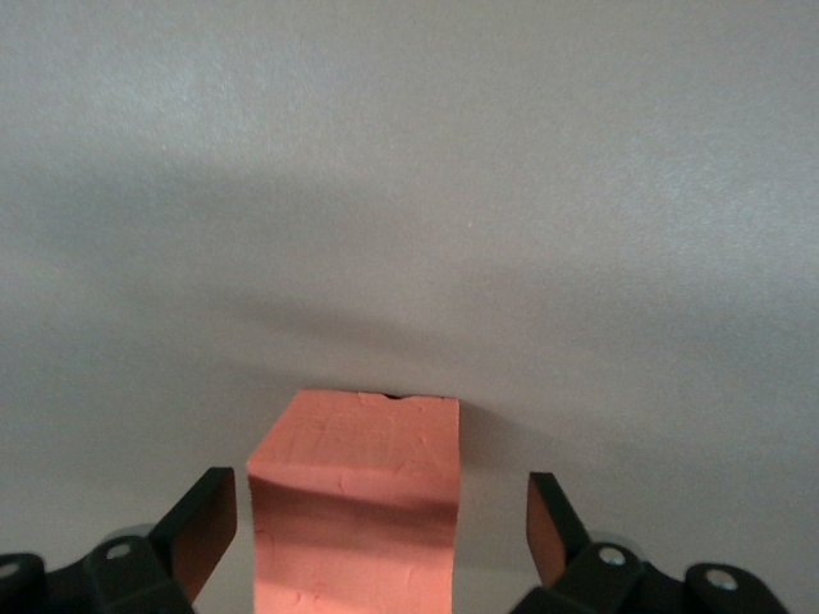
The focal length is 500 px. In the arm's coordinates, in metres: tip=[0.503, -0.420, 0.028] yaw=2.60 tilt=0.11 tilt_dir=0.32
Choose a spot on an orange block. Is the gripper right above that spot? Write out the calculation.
Orange block: at (356, 500)
Going straight down, the gripper lands at: (382, 499)
Offset right in the picture ~ -0.003 m
Offset up in the picture ~ 0.017 m
Picture right, in the arm's axes = (cos(yaw), sin(yaw)) = (cos(2.60), sin(2.60)) = (-0.857, 0.516)
Picture up, in the arm's axes = (-sin(yaw), cos(yaw)) = (-0.516, -0.857)
Move = offset right * picture right + offset up * picture up = -0.003 * (-0.857, 0.516) + 0.017 * (-0.516, -0.857) = (-0.006, -0.016) m
Goal = tip + move = (0.503, -0.420) + (-0.006, -0.016) = (0.497, -0.436) m
Length of the move = sqrt((-0.006)**2 + (-0.016)**2) = 0.017 m
Lined up (within 0.02 m)? 0.017 < 0.02, so yes
